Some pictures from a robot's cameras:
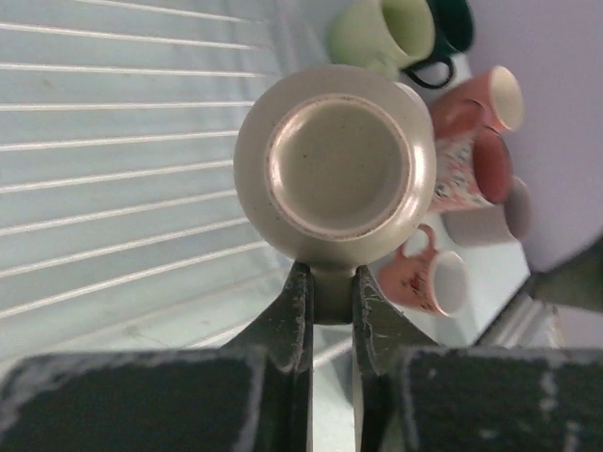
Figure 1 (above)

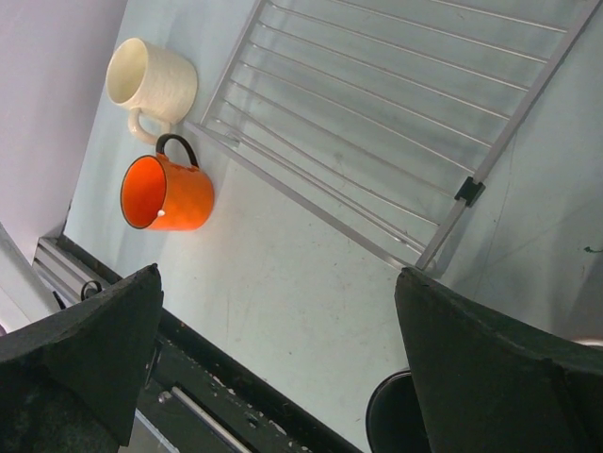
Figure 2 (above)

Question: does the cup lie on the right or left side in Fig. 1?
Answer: right

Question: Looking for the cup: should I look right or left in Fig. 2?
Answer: left

